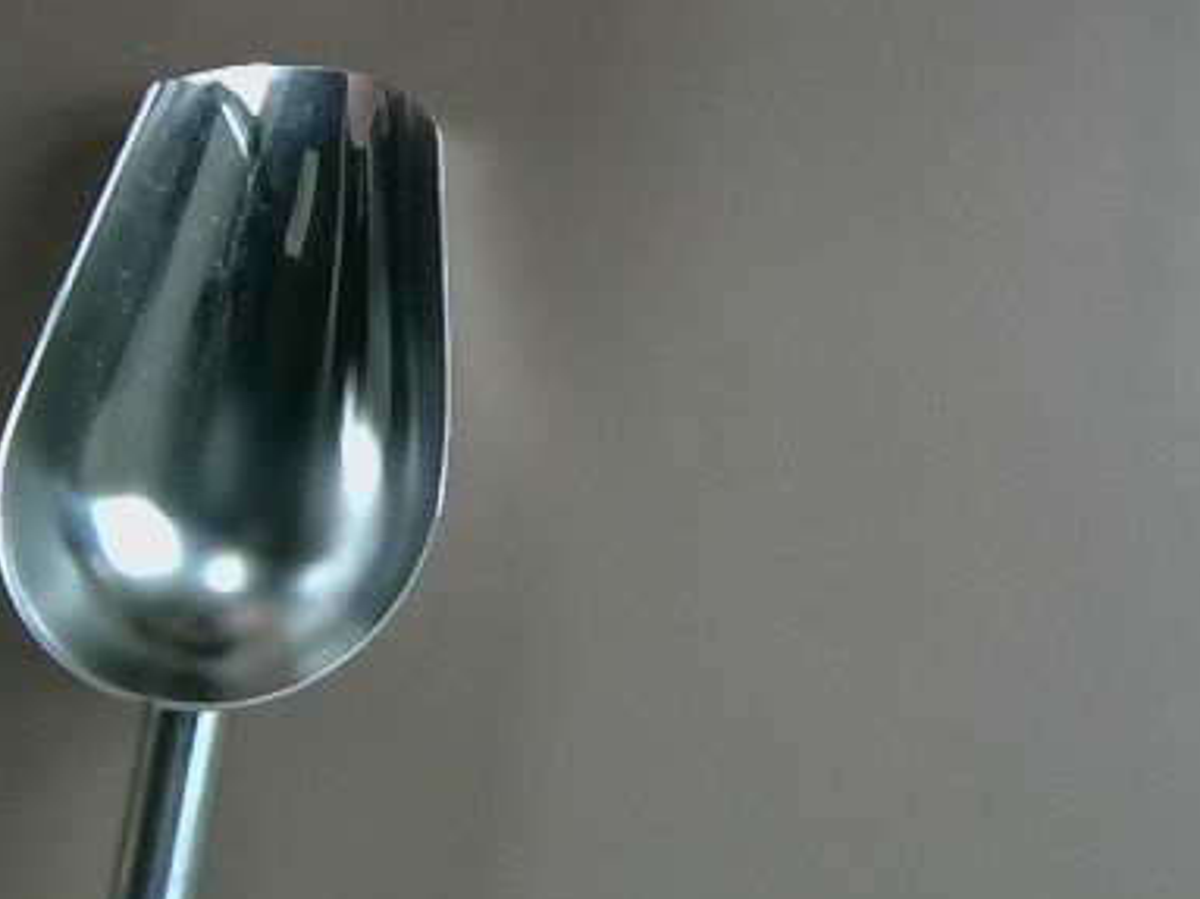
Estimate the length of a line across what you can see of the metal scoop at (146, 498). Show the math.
True span ≈ 9.5 cm
Edges: (2, 441), (395, 598)
Apparent span = √((395 − 2)² + (598 − 441)²) = 423 px
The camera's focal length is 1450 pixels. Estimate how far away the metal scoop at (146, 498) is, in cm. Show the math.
Depth = focal length × true span / apparent span = 1450 × 9.5 / 423 = 32.6 cm
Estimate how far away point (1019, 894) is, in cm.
35.7
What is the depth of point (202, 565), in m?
0.335
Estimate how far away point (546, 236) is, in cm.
36.1
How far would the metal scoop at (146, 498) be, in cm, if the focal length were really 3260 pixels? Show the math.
Depth = focal length × true span / apparent span = 3260 × 9.5 / 423 = 73.2 cm
